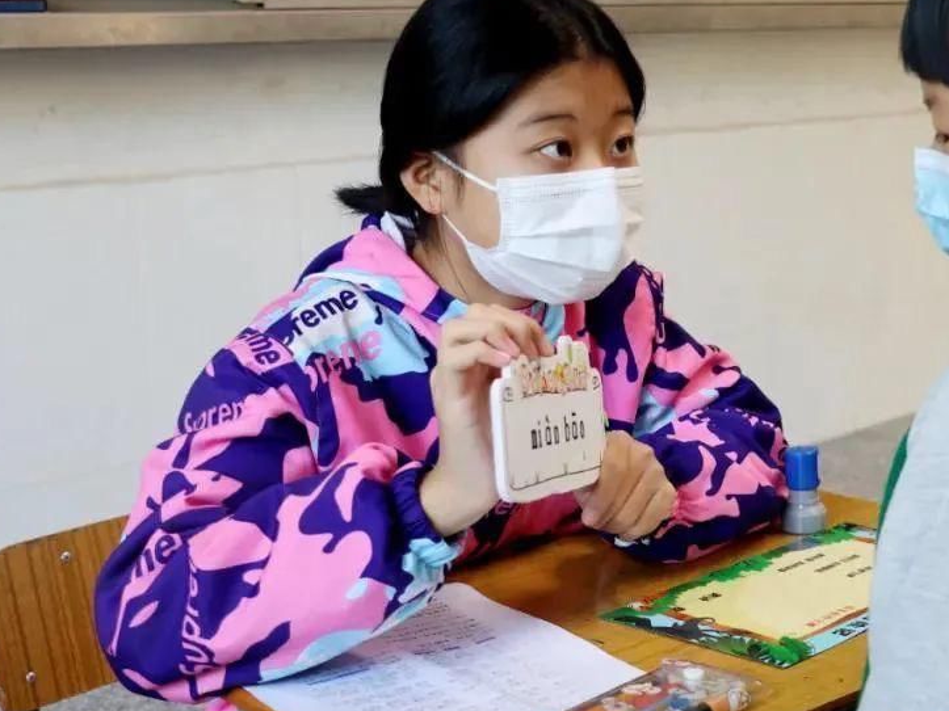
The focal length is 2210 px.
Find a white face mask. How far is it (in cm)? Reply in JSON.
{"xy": [558, 231], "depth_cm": 171.3}
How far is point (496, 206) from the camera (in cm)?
170.4
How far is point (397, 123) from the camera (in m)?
1.727
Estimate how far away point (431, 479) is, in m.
1.507
